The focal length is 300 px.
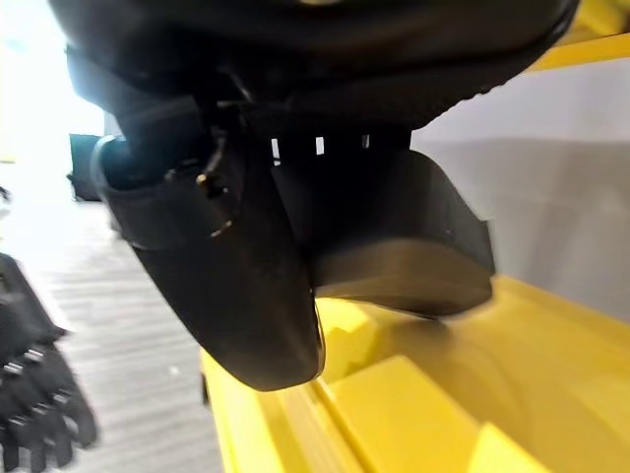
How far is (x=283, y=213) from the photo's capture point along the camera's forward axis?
0.068 metres

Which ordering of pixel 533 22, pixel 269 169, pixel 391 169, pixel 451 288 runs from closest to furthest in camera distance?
pixel 533 22, pixel 269 169, pixel 391 169, pixel 451 288

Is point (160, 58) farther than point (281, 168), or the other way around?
point (281, 168)

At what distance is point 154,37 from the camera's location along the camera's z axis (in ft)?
0.140

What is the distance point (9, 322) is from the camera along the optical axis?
0.190 meters

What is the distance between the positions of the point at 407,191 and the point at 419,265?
0.079 ft

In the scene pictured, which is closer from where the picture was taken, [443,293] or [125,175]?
[125,175]

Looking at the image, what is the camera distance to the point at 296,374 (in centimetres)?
8.4

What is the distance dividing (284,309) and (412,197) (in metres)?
0.054

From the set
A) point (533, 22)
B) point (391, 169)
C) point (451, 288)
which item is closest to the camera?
point (533, 22)

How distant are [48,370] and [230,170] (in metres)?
0.252

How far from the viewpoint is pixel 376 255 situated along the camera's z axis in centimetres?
8.6

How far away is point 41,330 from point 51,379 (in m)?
0.037

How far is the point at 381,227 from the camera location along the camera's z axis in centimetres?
8.7

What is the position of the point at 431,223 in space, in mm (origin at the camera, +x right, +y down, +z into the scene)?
(37, -7, 95)

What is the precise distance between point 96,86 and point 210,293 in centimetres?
4.1

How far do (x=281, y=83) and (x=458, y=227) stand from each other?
0.086 meters

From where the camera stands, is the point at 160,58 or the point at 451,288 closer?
the point at 160,58

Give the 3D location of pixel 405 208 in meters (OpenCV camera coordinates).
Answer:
(0.028, -0.012, 0.091)

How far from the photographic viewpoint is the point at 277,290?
0.216ft

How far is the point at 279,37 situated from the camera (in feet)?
0.140

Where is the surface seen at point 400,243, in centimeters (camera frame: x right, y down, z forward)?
(2.5, -0.1, 8.7)

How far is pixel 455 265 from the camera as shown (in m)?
0.115
